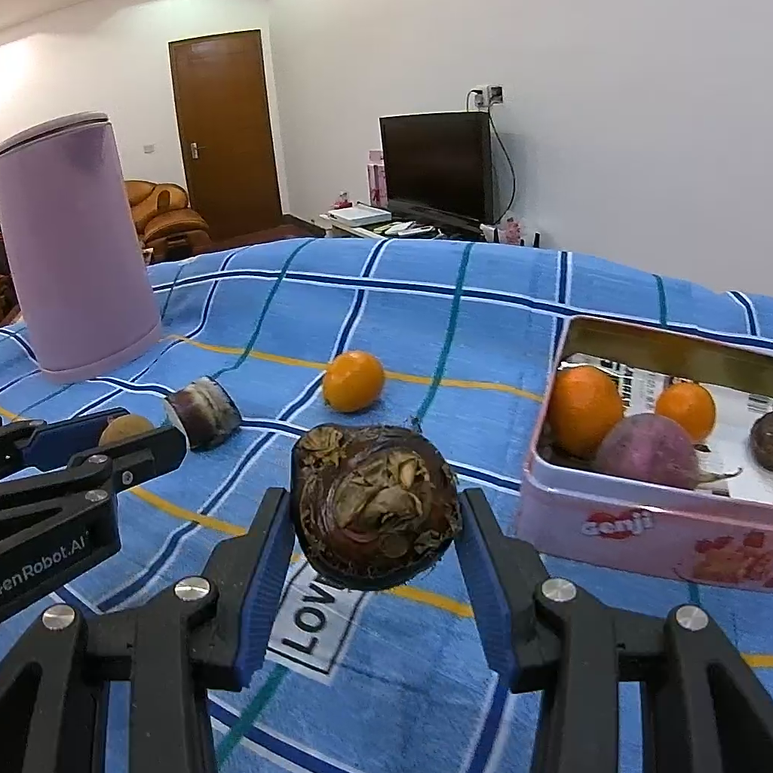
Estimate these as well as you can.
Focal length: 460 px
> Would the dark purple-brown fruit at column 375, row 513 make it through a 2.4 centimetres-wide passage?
no
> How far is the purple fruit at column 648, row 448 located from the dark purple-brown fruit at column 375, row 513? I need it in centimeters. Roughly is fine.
Somewhere around 13 centimetres.
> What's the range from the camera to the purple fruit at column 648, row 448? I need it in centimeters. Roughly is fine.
17 centimetres from the camera.
